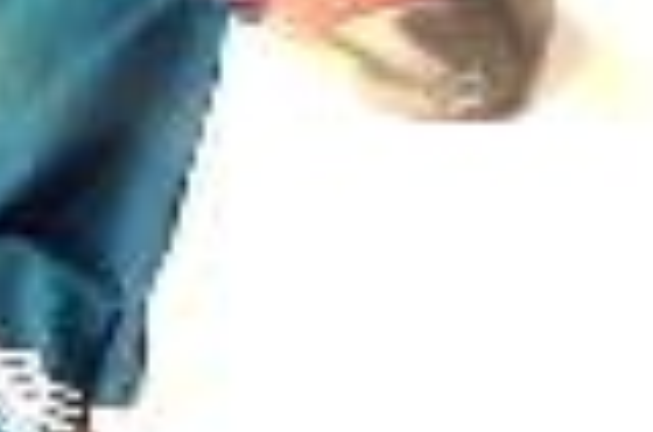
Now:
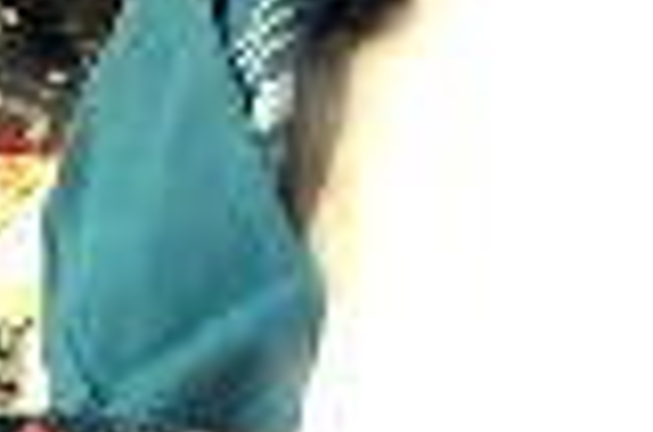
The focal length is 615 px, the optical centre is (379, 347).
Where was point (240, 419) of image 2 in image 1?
[167, 68]
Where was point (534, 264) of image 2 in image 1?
out of view
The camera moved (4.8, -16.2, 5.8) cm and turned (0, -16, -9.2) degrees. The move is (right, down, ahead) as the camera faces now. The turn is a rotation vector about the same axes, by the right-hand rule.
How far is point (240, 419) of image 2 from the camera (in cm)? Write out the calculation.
Same point in image 1: (167, 68)
Lens distortion: too large to triangulate
Estimated depth ≈ 21.4 cm
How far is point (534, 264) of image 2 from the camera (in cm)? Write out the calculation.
Same point in image 1: out of view, so can't triangulate
Estimated depth ≈ 16.0 cm
